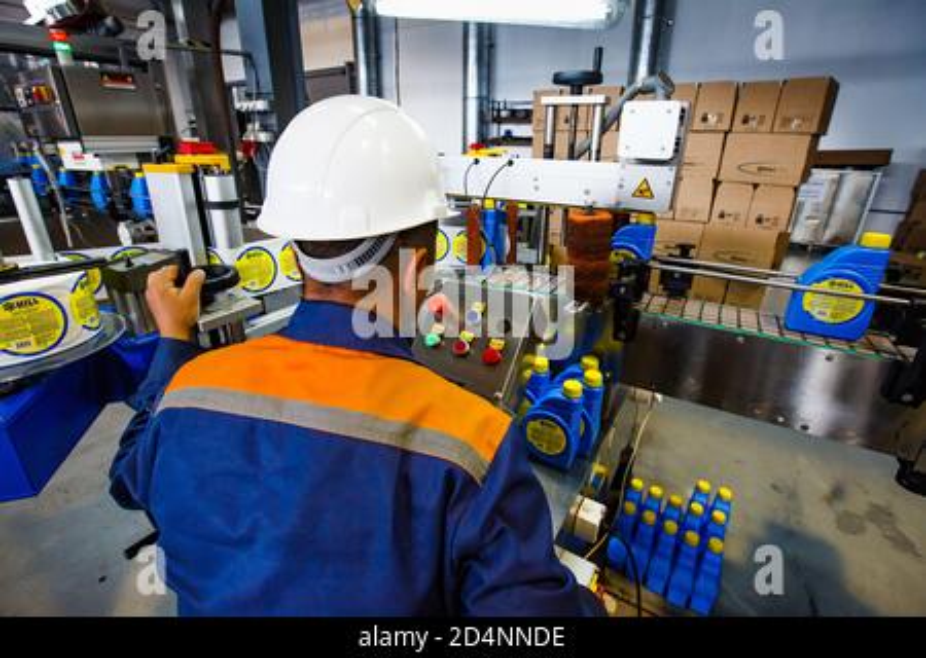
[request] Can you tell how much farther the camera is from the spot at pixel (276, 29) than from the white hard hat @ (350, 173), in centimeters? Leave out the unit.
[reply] 75.5
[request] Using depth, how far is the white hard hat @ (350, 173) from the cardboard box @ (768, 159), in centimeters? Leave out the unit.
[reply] 254.4
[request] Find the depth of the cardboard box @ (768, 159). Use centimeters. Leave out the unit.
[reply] 257.1
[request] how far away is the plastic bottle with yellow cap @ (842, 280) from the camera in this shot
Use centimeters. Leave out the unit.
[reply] 111.8
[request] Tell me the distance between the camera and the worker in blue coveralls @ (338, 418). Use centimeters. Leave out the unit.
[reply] 65.8
